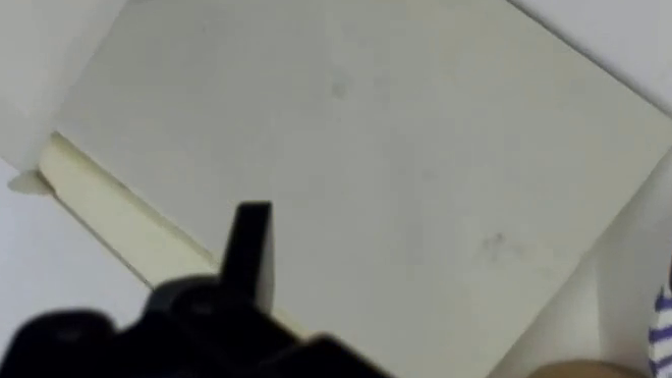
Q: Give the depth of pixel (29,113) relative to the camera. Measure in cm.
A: 43.5
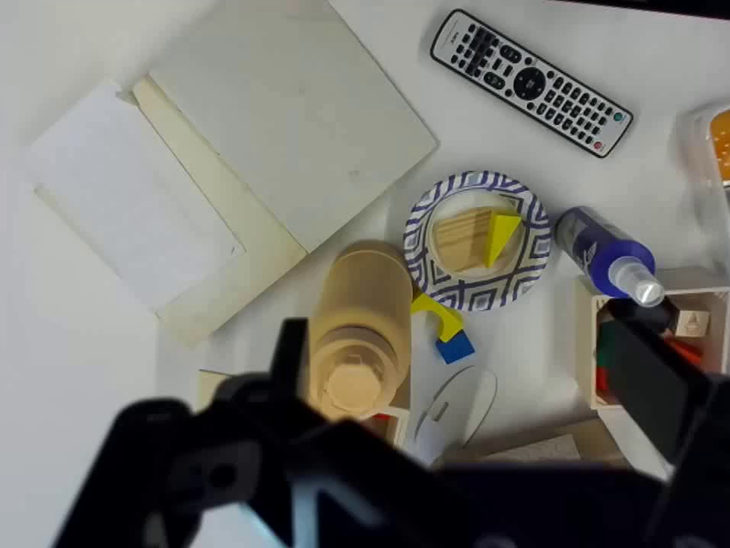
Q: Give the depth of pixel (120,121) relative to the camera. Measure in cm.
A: 56.3
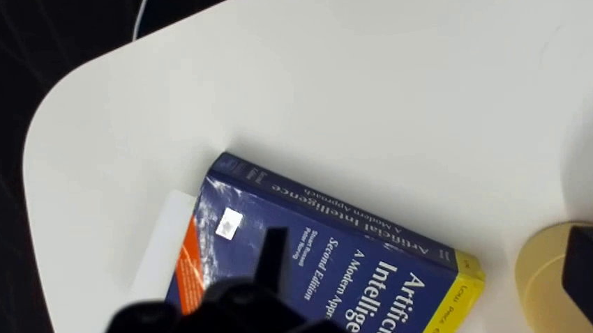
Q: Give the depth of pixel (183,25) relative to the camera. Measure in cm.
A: 41.5
